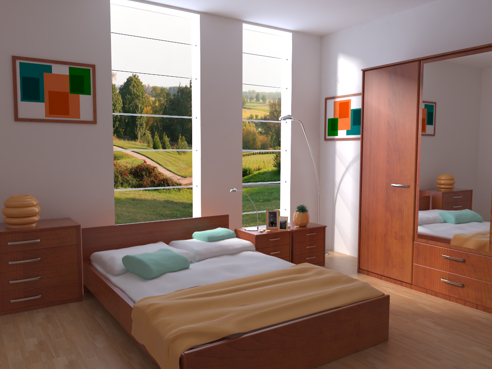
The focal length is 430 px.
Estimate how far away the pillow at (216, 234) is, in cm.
397.1
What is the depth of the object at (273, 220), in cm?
425.2
